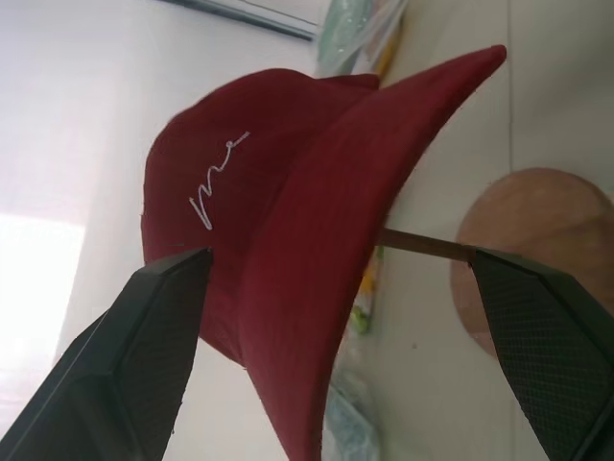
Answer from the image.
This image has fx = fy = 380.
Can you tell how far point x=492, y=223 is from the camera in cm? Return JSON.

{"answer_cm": 31.6}

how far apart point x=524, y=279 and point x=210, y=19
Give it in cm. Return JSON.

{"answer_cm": 96.1}

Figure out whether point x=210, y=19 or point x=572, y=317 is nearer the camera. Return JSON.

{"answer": "point x=572, y=317"}

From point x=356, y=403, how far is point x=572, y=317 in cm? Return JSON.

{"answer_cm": 41.9}

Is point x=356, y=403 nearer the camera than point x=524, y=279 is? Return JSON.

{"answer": false}

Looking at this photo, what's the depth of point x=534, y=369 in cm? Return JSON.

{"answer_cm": 7.7}

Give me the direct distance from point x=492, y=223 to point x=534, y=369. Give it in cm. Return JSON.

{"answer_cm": 26.5}

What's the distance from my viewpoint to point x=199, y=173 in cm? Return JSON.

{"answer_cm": 16.3}

